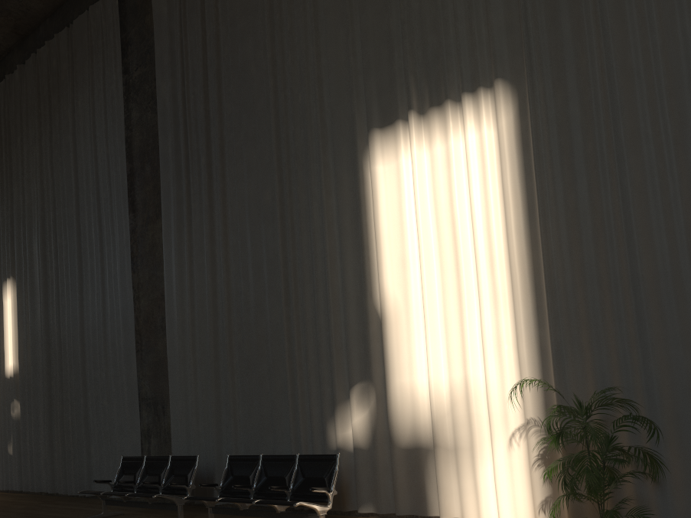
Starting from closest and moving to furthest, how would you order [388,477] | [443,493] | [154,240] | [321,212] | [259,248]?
1. [443,493]
2. [388,477]
3. [321,212]
4. [259,248]
5. [154,240]

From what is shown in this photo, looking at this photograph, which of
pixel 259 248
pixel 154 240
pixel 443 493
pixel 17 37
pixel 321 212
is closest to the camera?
pixel 443 493

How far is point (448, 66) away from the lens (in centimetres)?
744

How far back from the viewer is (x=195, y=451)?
9.42 meters

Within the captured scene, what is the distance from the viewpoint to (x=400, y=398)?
286 inches

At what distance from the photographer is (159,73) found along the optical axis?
435 inches

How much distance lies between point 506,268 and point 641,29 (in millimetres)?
2334

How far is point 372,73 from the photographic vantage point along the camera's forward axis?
8102mm

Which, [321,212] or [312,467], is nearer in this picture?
[312,467]

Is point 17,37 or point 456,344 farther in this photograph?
point 17,37

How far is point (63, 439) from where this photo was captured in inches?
474

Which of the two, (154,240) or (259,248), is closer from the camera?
(259,248)

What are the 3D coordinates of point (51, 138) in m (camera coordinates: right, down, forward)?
(-5.58, -2.24, 13.29)

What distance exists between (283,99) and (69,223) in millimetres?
5655

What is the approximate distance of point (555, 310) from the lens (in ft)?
20.5

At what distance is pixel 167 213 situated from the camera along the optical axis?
10.6 metres

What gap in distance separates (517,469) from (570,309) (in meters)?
1.61

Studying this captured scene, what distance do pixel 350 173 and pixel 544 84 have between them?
96.3 inches

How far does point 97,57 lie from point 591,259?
968 centimetres

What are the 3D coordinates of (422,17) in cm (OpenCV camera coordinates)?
(83, -257, 774)

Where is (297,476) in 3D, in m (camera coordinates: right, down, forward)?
(-0.53, 2.35, 7.05)

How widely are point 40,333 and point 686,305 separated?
11.4 meters

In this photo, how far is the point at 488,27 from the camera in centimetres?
716
